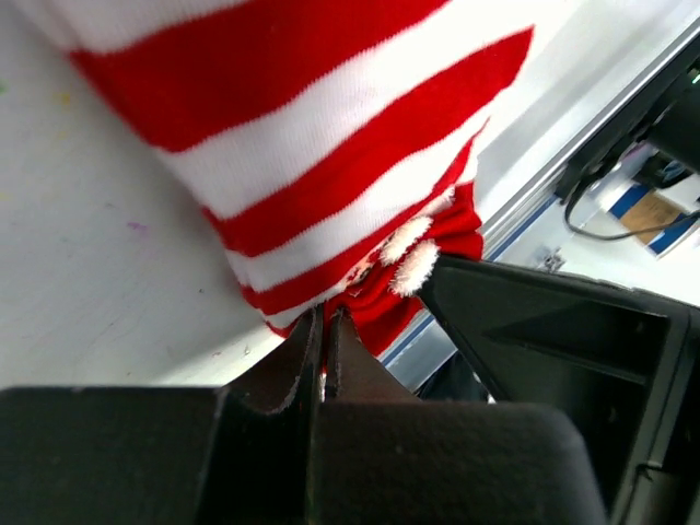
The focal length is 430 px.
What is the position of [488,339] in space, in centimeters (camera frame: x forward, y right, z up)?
(14.3, 4.7, -2.5)

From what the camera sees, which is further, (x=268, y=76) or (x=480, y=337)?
(x=480, y=337)

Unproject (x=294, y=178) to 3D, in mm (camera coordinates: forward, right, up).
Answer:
(79, -10, 16)

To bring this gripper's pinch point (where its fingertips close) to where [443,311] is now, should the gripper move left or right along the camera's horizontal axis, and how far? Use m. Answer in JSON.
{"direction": "right", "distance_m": 0.038}

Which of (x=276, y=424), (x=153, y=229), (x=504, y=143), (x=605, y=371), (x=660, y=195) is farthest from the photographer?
(x=660, y=195)

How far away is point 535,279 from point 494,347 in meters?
0.026

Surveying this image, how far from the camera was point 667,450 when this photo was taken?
0.127 m

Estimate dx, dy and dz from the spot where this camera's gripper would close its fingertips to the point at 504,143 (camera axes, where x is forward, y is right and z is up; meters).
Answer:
(0.024, 0.070, 0.067)

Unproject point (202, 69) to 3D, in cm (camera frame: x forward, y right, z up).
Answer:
(5.6, -1.9, 2.6)

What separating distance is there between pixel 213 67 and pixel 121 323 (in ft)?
0.191

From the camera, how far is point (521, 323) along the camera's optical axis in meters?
0.140

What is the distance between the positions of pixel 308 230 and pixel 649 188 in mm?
769

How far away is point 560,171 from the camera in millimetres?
285

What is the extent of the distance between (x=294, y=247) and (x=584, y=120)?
0.219 meters

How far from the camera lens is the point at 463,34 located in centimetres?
8.2

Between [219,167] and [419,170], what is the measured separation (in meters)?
0.053

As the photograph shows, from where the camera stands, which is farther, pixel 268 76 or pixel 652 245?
pixel 652 245

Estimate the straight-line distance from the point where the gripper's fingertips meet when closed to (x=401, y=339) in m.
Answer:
0.173

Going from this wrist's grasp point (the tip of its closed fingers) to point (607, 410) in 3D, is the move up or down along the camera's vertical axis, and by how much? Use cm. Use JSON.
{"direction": "down", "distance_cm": 2.9}

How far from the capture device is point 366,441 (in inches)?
1.28

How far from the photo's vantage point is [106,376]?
9.8 centimetres

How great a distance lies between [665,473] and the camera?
128mm

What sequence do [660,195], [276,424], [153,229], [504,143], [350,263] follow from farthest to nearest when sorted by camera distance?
[660,195] → [504,143] → [350,263] → [153,229] → [276,424]

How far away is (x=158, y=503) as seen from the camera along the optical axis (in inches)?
1.17

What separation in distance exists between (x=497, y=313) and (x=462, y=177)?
0.151 ft

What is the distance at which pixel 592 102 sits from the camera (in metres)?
0.225
